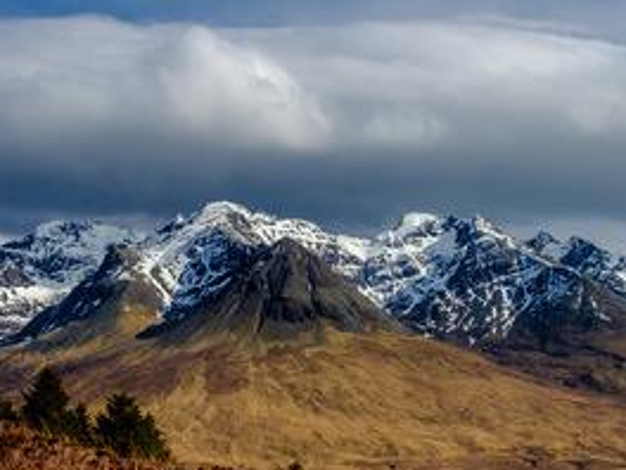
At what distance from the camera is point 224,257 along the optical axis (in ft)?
151

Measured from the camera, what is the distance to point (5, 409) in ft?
77.7

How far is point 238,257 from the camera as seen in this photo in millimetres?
52757

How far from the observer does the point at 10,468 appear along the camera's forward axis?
24.5 feet
